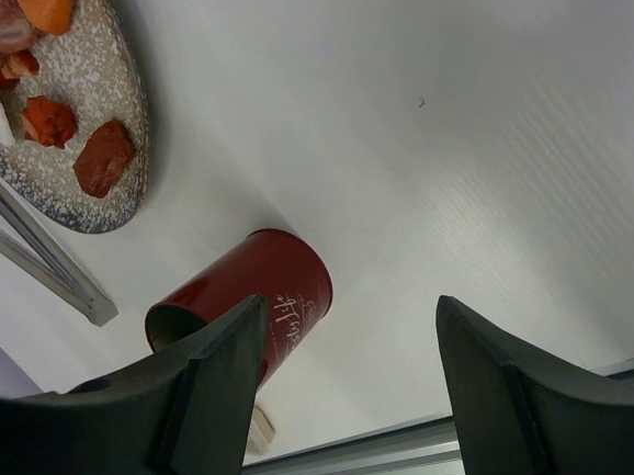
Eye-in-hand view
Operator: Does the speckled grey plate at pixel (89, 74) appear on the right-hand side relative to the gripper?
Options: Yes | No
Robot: No
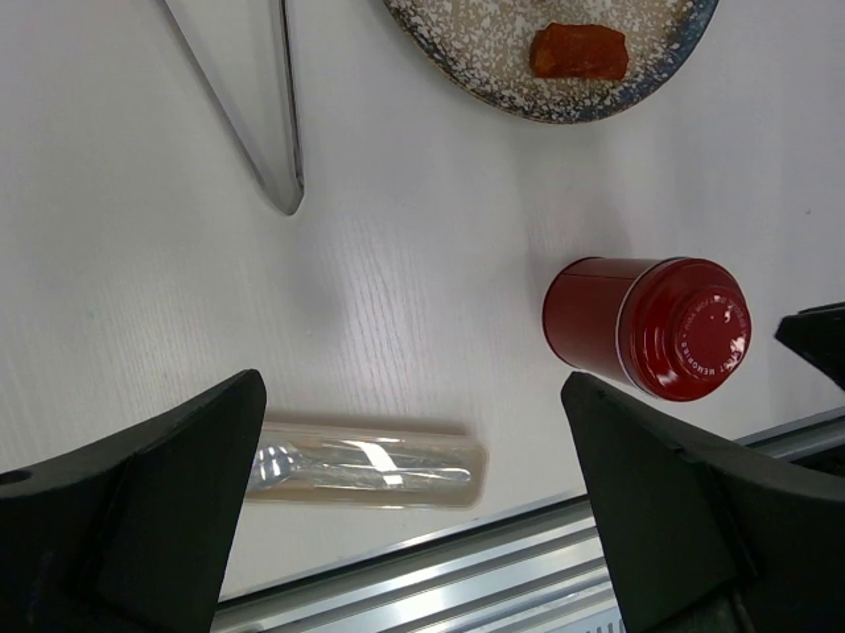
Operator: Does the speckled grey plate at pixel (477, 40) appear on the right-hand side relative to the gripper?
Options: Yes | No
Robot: Yes
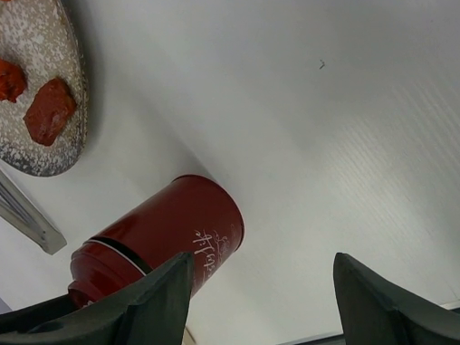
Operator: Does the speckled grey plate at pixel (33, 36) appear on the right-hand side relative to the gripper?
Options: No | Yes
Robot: No
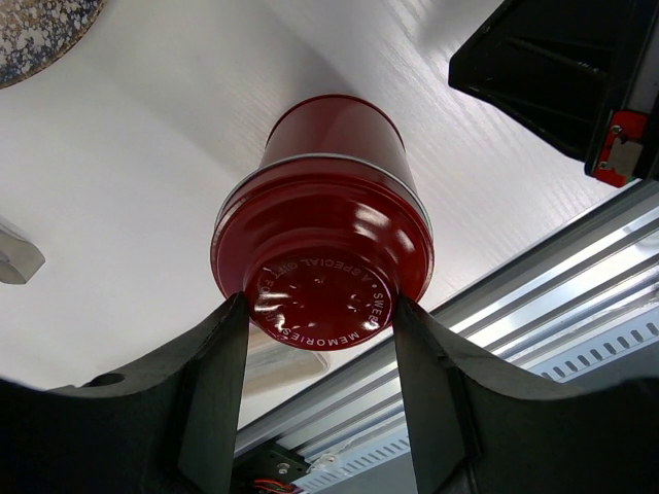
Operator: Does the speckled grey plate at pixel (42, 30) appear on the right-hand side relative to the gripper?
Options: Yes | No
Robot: No
